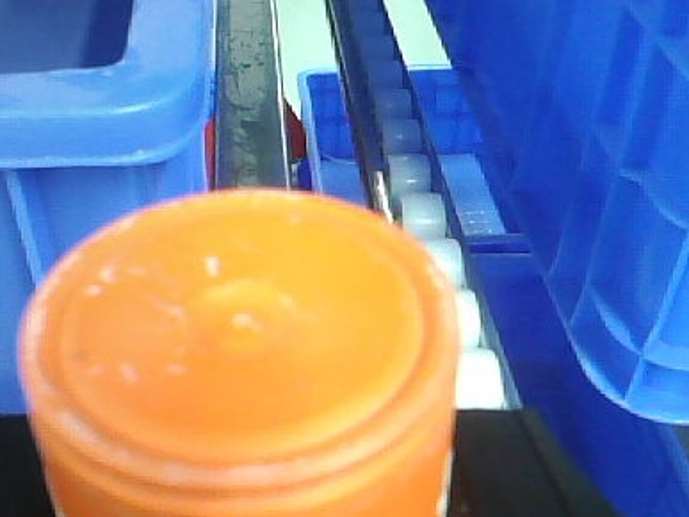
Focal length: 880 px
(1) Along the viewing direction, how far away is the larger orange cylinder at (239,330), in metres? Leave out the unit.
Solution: 0.084
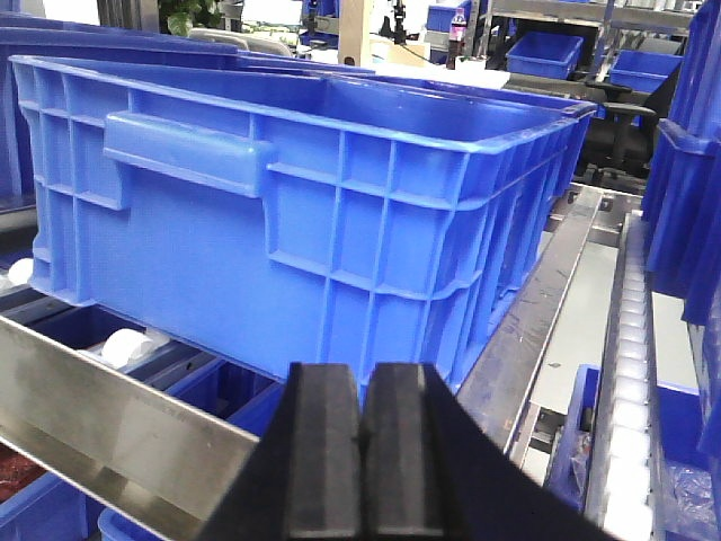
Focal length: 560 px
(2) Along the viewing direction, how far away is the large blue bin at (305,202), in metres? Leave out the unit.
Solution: 0.287
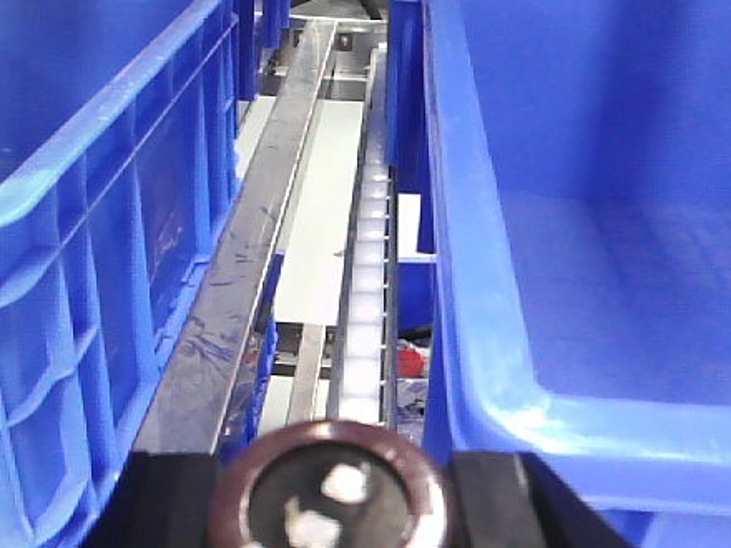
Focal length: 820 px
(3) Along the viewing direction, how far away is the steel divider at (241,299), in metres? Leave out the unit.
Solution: 0.498
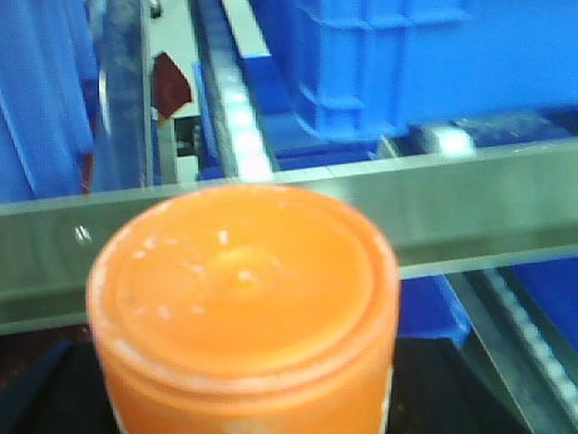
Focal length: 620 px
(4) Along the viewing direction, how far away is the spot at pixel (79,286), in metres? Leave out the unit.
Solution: 0.369
